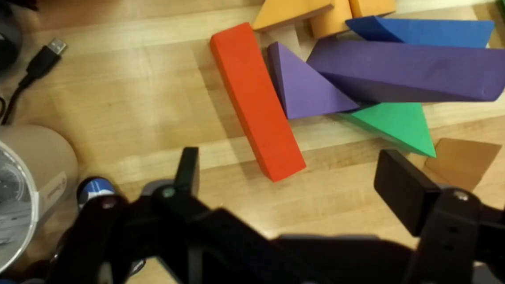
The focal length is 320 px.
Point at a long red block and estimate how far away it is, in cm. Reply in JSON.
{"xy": [234, 45], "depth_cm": 29.5}
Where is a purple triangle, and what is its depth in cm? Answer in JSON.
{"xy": [310, 97], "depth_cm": 30.6}
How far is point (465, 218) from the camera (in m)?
0.095
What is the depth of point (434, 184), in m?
0.126
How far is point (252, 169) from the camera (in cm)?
34.0
